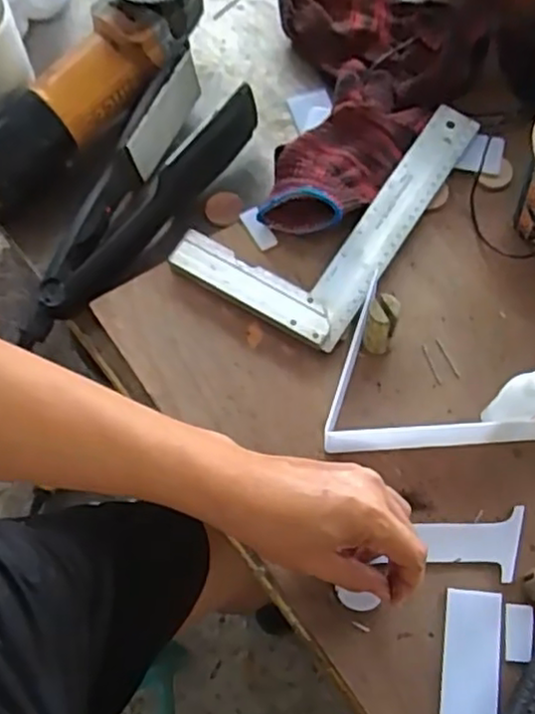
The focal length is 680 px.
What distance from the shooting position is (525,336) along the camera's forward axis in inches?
21.32

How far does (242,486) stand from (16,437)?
0.410ft

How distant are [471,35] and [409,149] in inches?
4.15

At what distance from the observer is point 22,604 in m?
0.49

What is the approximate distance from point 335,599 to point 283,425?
136mm

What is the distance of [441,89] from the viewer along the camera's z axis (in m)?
0.64

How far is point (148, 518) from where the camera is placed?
2.005 feet

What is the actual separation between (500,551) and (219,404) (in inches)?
9.38

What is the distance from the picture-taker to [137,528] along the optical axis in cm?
61.0

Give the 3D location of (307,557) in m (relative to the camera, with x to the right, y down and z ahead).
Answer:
(0.025, 0.124, 0.406)

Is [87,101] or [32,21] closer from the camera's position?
[87,101]

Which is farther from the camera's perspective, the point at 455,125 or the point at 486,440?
the point at 455,125

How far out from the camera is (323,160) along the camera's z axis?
610mm

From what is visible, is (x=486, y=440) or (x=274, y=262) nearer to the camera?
(x=486, y=440)

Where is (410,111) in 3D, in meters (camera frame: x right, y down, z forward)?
(0.128, -0.209, 0.631)

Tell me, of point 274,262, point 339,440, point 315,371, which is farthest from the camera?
point 274,262

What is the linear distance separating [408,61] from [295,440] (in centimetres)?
38.4

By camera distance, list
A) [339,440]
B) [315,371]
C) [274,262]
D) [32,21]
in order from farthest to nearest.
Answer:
1. [32,21]
2. [274,262]
3. [315,371]
4. [339,440]

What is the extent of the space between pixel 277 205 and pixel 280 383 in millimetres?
151

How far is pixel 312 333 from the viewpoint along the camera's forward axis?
0.54 metres

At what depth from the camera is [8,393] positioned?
37.1 centimetres

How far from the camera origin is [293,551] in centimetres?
40.5

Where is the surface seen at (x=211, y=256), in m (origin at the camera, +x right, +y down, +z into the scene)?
(-0.042, -0.075, 0.573)
